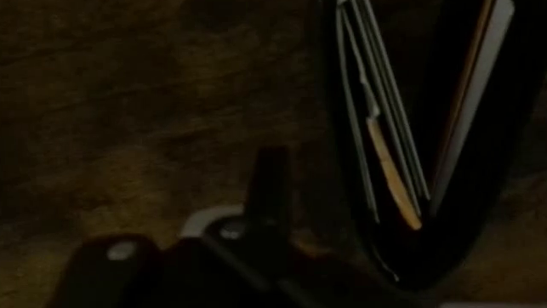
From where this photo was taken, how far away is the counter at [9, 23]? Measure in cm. Around 29.1 cm.
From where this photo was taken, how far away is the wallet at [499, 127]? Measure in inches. Looks like 7.4 in.
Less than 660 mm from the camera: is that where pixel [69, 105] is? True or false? True
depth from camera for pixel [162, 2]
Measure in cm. Roughly 27.5 cm from the viewpoint.
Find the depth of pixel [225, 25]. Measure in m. Approximately 0.274 m.
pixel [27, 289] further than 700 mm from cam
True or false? False
